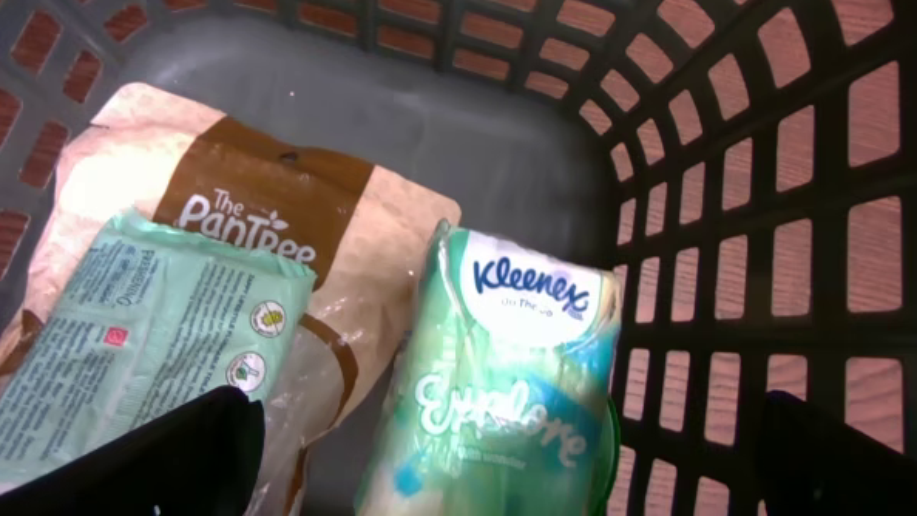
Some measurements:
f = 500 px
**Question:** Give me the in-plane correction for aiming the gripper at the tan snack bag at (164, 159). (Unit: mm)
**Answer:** Move the gripper 129 mm left and 14 mm up.

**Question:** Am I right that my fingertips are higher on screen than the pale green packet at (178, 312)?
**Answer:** No.

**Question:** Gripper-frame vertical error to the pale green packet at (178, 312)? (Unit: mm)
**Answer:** For the arm to point straight at the pale green packet at (178, 312), its up/down shift in the gripper frame is 25 mm down.

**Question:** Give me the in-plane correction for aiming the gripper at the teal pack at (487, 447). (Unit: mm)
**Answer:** Move the gripper 1 mm left and 20 mm down.

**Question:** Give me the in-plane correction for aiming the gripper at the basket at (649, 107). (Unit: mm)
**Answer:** Move the gripper 64 mm right and 30 mm up.

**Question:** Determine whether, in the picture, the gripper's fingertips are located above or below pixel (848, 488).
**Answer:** In the picture, the gripper's fingertips are above pixel (848, 488).

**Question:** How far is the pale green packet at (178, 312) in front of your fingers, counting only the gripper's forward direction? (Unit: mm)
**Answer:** About 70 mm.

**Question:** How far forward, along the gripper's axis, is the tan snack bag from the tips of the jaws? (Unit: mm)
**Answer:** Roughly 119 mm.

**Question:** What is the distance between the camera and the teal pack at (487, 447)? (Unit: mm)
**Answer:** The depth is 114 mm.

